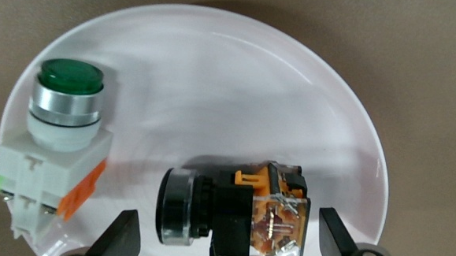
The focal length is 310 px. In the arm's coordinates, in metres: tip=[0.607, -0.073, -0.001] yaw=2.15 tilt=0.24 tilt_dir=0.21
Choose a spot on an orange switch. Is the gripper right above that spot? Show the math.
Orange switch: at (235, 211)
Going straight down, the gripper lands at: (229, 213)
Gap right in the picture ≈ 0.008 m
Gap up in the picture ≈ 0.023 m
Picture right, in the arm's axes = (cos(yaw), sin(yaw)) = (cos(2.15), sin(2.15)) = (-0.547, 0.837)
Picture up, in the arm's axes = (-sin(yaw), cos(yaw)) = (-0.837, -0.547)
Move = gap right × picture right + gap up × picture up = 0.008 × (-0.547, 0.837) + 0.023 × (-0.837, -0.547) = (-0.024, -0.006) m
New position = tip + move = (0.607, -0.073) + (-0.024, -0.006) = (0.583, -0.079) m
Length of the move = √((-0.024)² + (-0.006)²) = 0.025 m
Lined up (within 0.02 m)? 0.025 ≥ 0.02, so no
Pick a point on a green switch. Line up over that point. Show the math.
Green switch: at (61, 126)
Going straight down, the gripper lands at: (229, 213)
Gap right in the picture ≈ -0.062 m
Gap up in the picture ≈ 0.062 m
Picture right, in the arm's axes = (cos(yaw), sin(yaw)) = (cos(2.15), sin(2.15)) = (-0.547, 0.837)
Picture up, in the arm's axes = (-sin(yaw), cos(yaw)) = (-0.837, -0.547)
Move = gap right × picture right + gap up × picture up = -0.062 × (-0.547, 0.837) + 0.062 × (-0.837, -0.547) = (-0.018, -0.086) m
New position = tip + move = (0.607, -0.073) + (-0.018, -0.086) = (0.589, -0.159) m
Length of the move = √((-0.018)² + (-0.086)²) = 0.088 m
Lined up before the move (within 0.02 m)? 0.088 ≥ 0.02, so no
